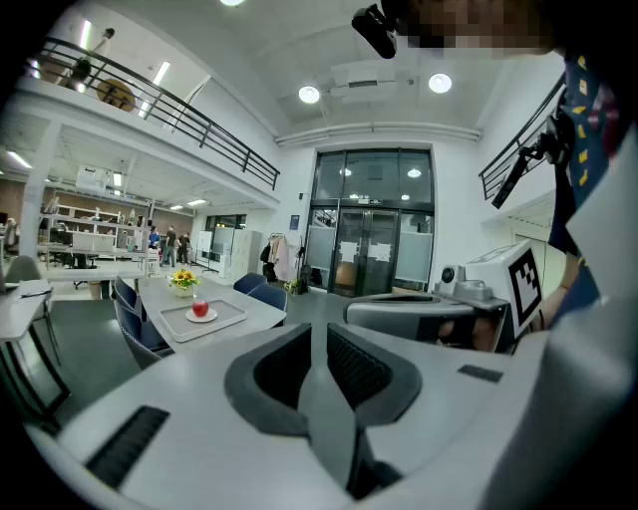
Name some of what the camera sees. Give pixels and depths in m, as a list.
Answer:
- apple [200, 307]: 0.583 m

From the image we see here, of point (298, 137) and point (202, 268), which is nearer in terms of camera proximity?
point (298, 137)

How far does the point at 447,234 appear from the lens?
8.820 ft

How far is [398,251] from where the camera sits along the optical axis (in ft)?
11.809

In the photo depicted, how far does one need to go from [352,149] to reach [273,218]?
10.822 feet

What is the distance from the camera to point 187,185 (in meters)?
3.235

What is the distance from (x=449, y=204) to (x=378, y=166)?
2193 mm

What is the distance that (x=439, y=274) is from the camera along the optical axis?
271.9 cm

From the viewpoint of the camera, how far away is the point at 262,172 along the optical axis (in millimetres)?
4056

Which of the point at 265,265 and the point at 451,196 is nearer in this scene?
the point at 451,196

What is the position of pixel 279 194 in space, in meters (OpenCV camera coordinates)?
(-1.247, -1.872, 4.627)

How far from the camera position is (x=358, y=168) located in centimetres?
408.5

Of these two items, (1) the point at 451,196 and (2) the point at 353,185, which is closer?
(1) the point at 451,196

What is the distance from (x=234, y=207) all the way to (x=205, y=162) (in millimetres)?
2753

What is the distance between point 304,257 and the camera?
4155 millimetres

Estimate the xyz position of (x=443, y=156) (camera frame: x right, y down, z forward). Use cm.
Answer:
(307.2, -236.0, 270.9)

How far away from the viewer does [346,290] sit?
13.243 feet

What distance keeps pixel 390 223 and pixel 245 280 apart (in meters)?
3.670
